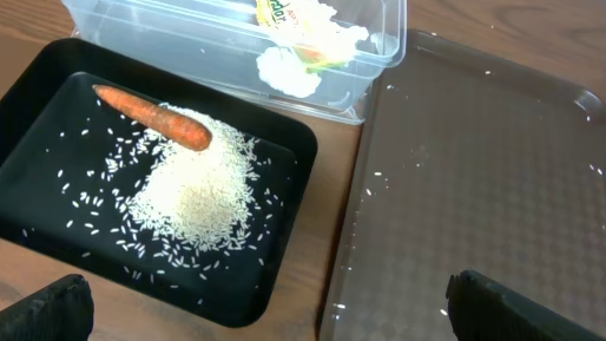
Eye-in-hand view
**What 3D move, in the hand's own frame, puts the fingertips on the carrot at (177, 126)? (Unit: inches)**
left by 3.3 inches, down by 2.3 inches, forward by 10.2 inches

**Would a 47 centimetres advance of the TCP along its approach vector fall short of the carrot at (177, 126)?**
no

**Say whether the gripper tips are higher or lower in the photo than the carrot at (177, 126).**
lower

